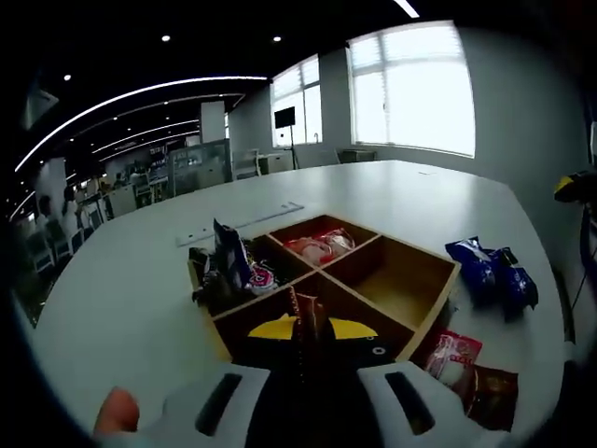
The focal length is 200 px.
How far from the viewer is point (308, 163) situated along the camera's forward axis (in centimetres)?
148.8

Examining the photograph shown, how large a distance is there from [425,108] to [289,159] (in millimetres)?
2393

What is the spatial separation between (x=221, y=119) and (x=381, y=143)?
4.436 metres

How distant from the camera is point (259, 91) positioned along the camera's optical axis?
3.986 m

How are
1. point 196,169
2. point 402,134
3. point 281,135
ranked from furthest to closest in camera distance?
1. point 281,135
2. point 402,134
3. point 196,169

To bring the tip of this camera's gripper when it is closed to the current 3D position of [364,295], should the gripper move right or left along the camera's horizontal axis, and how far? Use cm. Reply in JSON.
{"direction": "right", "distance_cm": 5.8}

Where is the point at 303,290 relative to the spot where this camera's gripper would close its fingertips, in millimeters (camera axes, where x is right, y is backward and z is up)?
(-2, -32, -2)

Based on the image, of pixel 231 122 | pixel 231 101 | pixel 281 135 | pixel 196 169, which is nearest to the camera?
pixel 196 169

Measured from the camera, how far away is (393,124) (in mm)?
2079

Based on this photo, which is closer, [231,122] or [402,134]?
[402,134]

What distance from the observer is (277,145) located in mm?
4084

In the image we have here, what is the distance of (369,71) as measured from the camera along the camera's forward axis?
1.966 m

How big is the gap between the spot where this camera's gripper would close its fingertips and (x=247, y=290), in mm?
41

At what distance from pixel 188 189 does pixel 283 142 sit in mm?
3244

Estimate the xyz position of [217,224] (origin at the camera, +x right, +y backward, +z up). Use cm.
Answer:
(-8.6, -17.0, 0.2)

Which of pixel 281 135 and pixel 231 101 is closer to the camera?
pixel 281 135

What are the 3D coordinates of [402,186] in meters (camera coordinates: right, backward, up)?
(0.346, -0.659, 0.152)

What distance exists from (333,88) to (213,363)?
3331 millimetres

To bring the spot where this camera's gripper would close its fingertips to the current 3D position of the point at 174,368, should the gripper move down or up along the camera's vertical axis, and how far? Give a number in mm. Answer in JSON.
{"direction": "down", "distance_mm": 71}

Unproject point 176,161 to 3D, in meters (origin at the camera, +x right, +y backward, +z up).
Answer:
(-0.850, -0.990, 0.423)

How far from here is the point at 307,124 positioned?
3.285m

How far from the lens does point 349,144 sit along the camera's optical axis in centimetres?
268.1

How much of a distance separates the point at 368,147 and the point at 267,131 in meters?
2.814

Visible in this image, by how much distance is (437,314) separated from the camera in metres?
0.103

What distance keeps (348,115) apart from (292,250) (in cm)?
289.5

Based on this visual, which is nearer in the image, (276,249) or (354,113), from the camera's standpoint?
(276,249)

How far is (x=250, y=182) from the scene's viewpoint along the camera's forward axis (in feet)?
2.773
